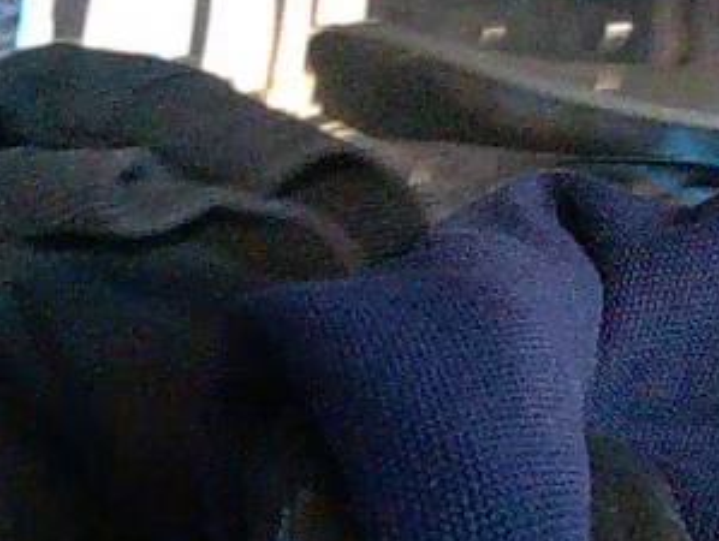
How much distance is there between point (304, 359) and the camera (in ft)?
0.239

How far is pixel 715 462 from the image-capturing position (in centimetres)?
9.5

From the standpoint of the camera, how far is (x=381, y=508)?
2.44 inches

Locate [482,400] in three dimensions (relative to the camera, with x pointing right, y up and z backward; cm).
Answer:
(0.8, -0.9, -6.6)

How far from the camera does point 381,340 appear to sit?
0.070m

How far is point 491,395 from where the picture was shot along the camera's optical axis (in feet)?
0.218

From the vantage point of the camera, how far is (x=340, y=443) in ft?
0.218

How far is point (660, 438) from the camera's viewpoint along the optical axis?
0.098 m

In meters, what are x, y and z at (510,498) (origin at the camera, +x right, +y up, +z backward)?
(0.010, -0.015, -0.061)

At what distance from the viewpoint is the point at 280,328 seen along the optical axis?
2.99 inches
